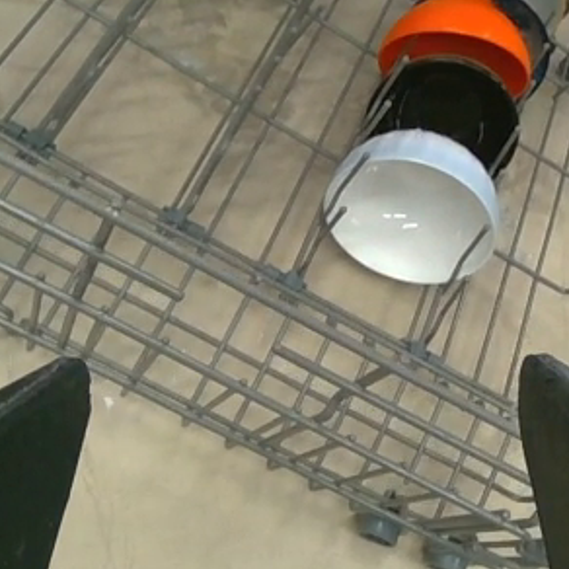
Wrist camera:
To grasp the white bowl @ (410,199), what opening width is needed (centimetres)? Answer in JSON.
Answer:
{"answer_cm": 11.8}
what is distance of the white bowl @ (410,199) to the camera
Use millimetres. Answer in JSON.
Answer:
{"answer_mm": 516}
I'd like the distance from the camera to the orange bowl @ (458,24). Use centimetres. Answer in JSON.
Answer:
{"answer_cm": 52.2}
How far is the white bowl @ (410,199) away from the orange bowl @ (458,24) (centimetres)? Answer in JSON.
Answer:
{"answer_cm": 12.6}
